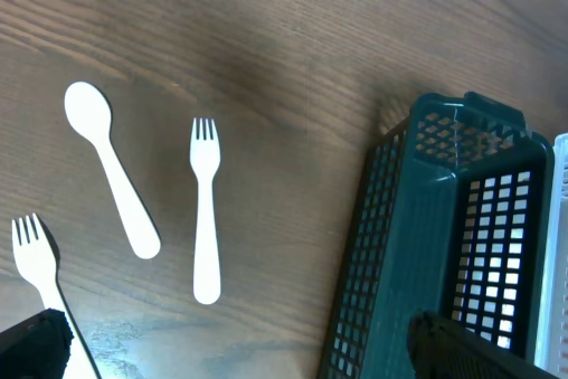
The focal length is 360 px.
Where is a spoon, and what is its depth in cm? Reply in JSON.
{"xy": [87, 106], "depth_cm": 30.6}
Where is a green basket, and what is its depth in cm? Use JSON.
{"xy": [447, 239], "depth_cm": 35.0}
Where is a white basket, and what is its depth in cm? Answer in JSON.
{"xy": [564, 320], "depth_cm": 34.9}
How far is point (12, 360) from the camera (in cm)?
7.7
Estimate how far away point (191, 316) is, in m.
0.30
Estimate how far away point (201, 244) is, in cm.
30.8
